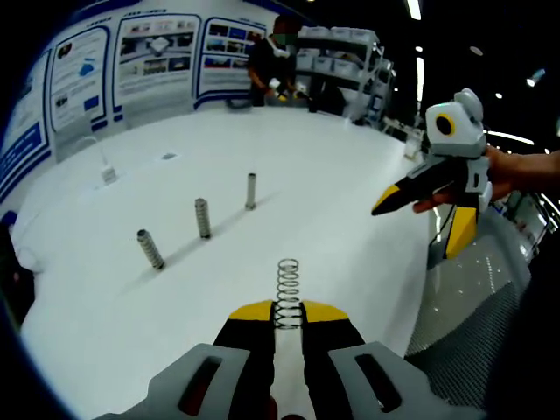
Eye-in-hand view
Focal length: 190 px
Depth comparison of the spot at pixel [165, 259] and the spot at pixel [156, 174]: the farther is the spot at pixel [156, 174].
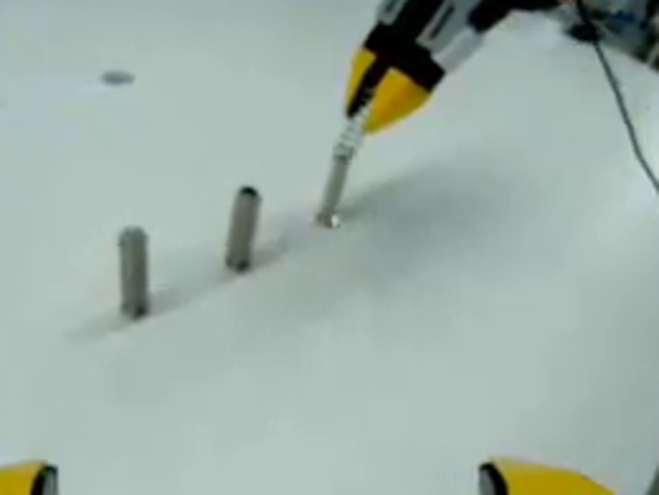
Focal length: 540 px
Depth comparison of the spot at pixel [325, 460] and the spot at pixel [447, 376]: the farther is the spot at pixel [447, 376].
